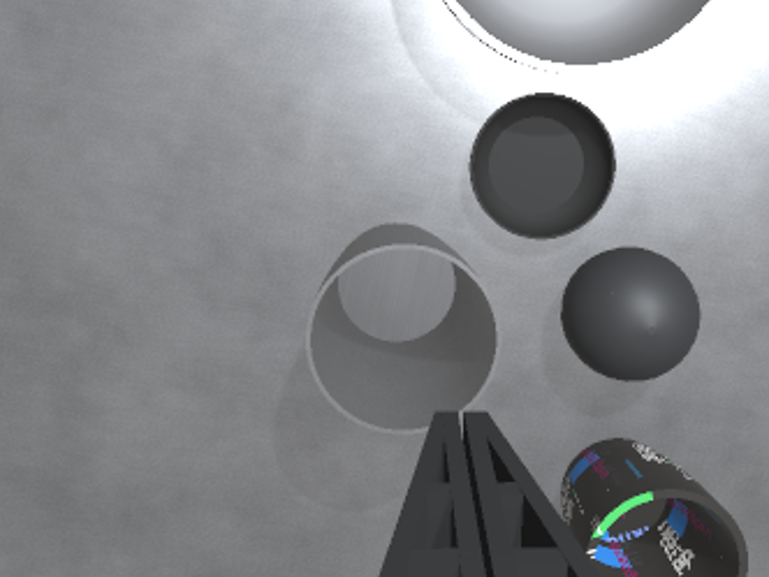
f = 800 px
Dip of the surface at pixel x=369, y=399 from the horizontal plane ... 88 deg
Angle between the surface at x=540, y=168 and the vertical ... 90 deg
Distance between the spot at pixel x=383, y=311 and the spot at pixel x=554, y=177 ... 126 mm
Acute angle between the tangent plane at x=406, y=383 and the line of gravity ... 3 deg
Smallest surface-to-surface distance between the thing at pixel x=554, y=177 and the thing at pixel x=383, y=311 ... 28 mm
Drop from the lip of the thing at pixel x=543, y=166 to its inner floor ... 19 mm
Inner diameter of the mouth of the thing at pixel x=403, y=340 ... 80 mm
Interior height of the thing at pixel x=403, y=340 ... 123 mm
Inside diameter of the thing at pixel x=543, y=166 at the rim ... 77 mm
